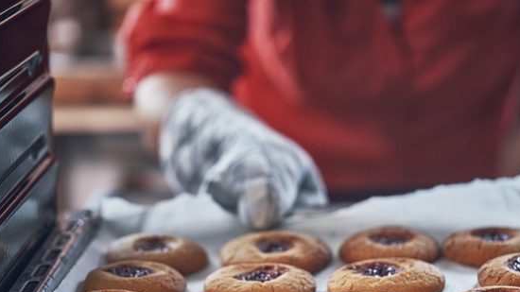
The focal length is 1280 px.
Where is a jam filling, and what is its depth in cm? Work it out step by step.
Pixel: (261, 274)
Endpoints: (234, 278), (286, 271)
Size in pixels = √((286 - 234)² + (278 - 271)²) = 52 px
Real size ≈ 4.0 cm
Distance = focal length × real size / size in pixels = 1280 × 4.0 / 52 = 98.5 cm
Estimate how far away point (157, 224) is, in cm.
111.2
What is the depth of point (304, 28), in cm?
129.0
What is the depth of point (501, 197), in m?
1.113
